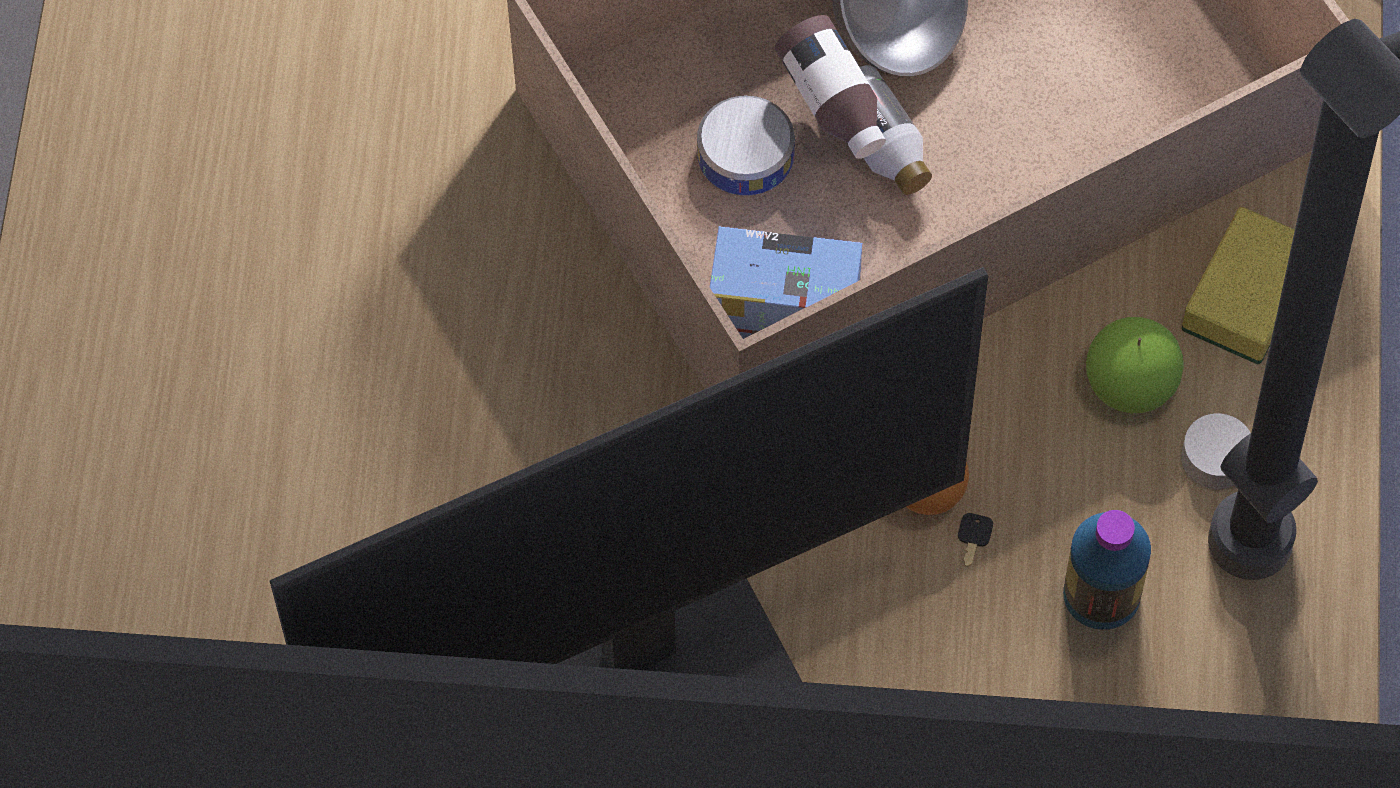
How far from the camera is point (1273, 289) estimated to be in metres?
3.34

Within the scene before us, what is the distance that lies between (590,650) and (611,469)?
41.9 cm

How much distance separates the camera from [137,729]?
2.85 metres

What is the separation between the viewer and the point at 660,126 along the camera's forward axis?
346.3 centimetres

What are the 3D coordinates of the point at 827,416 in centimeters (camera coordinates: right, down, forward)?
(9.5, 1.7, 294.2)

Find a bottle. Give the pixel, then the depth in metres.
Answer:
[1106, 570], 3.160 metres

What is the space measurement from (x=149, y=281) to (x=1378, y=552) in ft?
3.52

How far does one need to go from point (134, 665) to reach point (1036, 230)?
0.92 m

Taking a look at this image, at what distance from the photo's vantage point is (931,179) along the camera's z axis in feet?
11.28

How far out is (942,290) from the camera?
2.86 m

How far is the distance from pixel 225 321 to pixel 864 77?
1.927 ft

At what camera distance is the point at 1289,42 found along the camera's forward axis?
11.238 ft

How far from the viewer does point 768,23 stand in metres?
3.51

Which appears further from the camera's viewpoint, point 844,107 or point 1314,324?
point 844,107

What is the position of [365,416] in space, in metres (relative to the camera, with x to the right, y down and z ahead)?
(-0.284, 0.019, 3.342)

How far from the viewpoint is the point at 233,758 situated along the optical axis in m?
2.89

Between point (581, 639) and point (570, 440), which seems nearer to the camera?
point (581, 639)

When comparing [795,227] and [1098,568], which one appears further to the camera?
[795,227]
